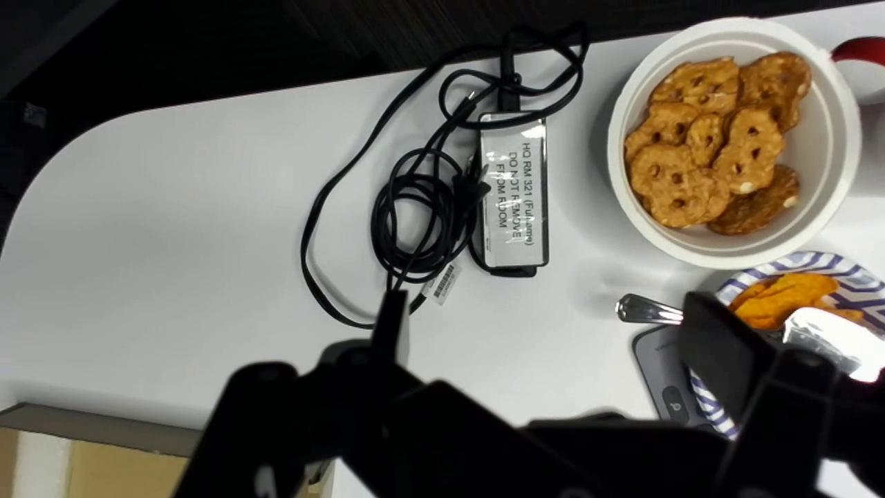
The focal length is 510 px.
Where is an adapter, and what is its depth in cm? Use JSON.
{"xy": [512, 200], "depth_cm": 35.1}
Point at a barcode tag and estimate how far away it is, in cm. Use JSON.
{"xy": [444, 284], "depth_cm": 38.4}
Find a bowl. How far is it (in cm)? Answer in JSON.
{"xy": [827, 145], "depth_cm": 32.7}
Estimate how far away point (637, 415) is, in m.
0.39
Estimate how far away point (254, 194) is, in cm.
39.0
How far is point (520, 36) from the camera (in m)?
0.35
